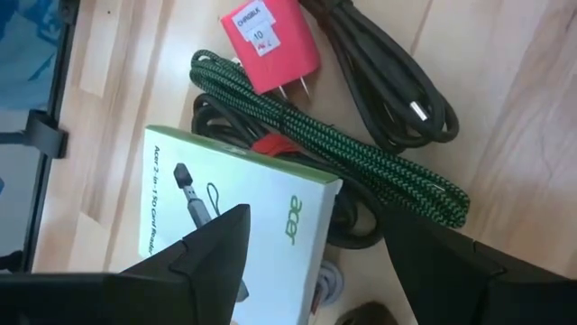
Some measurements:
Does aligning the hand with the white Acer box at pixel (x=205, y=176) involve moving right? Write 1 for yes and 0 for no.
0
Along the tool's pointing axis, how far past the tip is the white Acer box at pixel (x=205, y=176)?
roughly 3.7 centimetres
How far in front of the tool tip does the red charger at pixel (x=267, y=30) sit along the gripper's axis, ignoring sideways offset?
roughly 4.7 centimetres
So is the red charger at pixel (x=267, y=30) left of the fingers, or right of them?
left
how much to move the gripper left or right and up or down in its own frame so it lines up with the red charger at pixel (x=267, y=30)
left 2.1 centimetres; up 6.6 centimetres
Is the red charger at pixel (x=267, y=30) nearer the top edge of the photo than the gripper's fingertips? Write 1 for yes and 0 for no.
1
